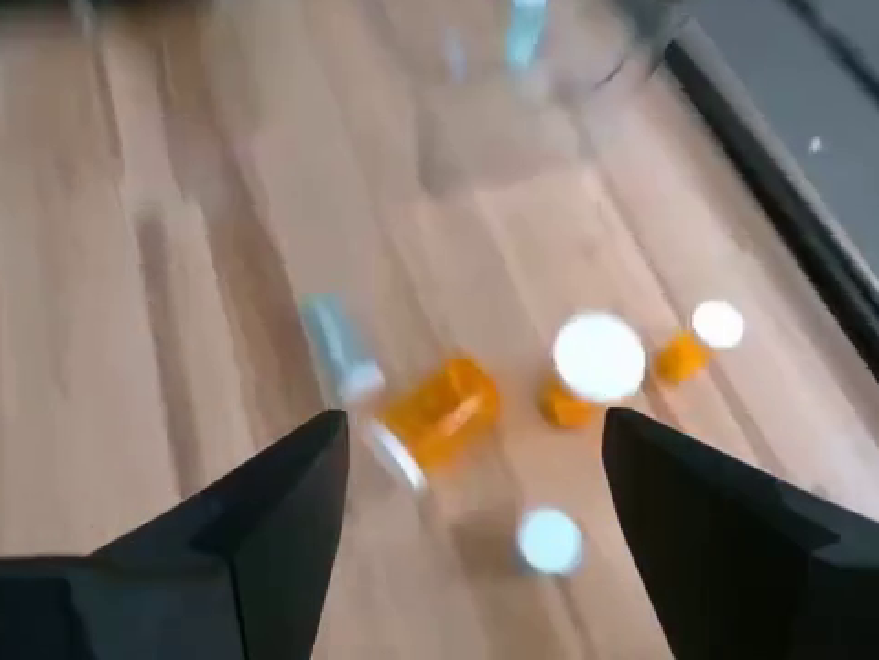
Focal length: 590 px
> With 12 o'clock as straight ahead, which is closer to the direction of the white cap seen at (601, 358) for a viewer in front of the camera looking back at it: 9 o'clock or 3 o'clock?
9 o'clock
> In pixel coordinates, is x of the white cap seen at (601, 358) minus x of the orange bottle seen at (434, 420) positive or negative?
positive
